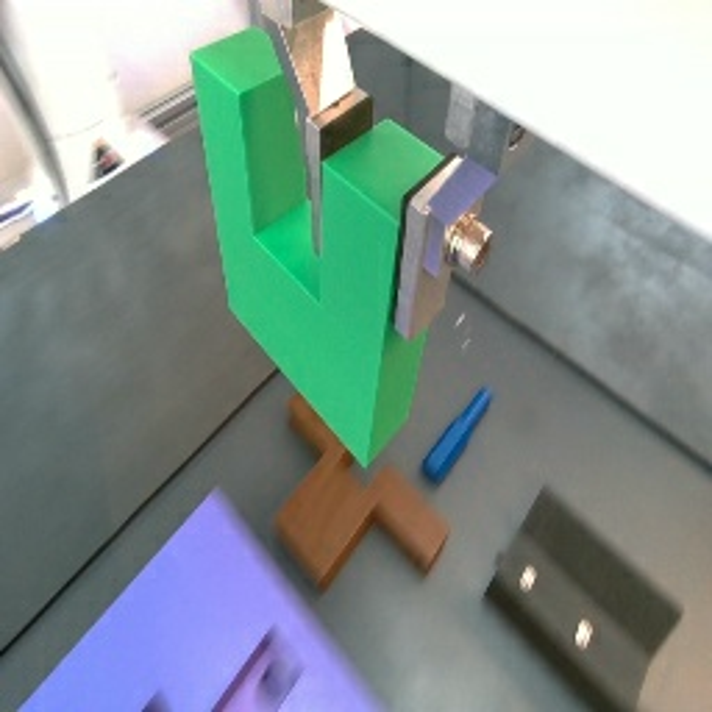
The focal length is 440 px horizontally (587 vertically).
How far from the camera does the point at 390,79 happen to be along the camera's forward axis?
579mm

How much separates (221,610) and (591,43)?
0.342 meters

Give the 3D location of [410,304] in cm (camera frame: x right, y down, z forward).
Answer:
(1.9, -1.2, 13.3)

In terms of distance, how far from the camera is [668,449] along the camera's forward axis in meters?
0.446

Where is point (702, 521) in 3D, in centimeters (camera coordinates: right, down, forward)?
(33.6, 11.6, 40.9)

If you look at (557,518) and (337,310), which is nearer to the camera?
(337,310)

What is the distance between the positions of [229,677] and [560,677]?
256mm

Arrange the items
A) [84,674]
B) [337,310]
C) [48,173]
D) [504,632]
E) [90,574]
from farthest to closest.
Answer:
1. [48,173]
2. [90,574]
3. [504,632]
4. [84,674]
5. [337,310]

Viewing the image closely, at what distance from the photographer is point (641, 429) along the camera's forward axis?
0.458 m

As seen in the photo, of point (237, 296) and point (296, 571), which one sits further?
point (296, 571)

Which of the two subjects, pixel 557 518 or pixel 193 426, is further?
pixel 193 426

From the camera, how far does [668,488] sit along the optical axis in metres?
0.426

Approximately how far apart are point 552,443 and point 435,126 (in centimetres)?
33.8

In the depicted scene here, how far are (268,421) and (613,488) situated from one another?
0.353 meters

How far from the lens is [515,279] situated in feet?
1.720

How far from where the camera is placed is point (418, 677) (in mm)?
349

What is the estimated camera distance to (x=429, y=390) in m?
0.484

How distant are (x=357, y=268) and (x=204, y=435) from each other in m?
0.351

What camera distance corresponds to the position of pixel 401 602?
14.85 inches

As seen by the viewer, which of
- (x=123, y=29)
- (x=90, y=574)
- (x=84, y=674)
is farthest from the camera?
(x=123, y=29)

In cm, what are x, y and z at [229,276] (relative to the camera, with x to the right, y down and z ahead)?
(-6.0, -3.2, 22.3)

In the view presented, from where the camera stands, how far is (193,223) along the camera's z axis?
442 millimetres

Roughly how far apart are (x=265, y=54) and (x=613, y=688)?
1.199 ft
